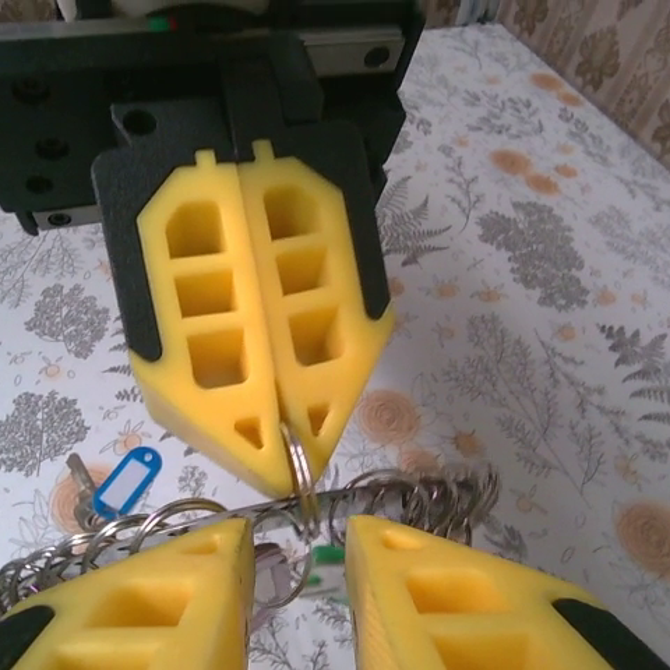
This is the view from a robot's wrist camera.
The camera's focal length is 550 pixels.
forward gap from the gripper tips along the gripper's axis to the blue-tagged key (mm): 188
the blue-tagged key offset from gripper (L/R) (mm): left: 102
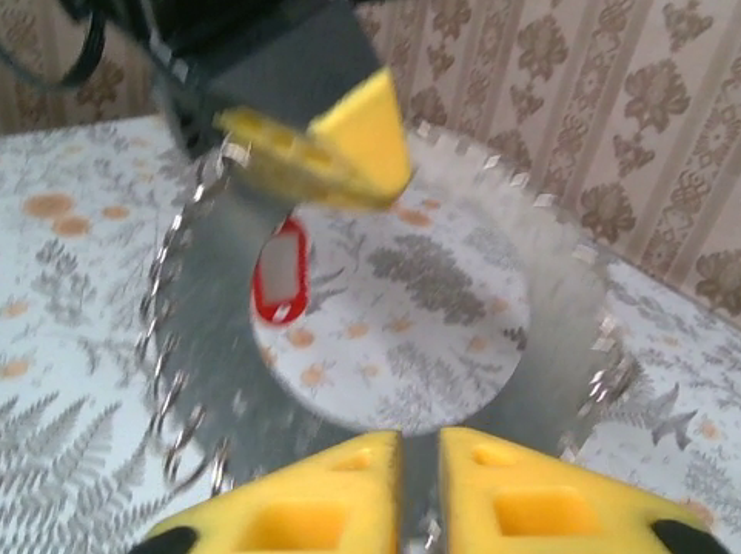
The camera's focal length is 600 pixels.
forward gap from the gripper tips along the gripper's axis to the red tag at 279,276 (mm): 115
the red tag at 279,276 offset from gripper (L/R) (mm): left: 47
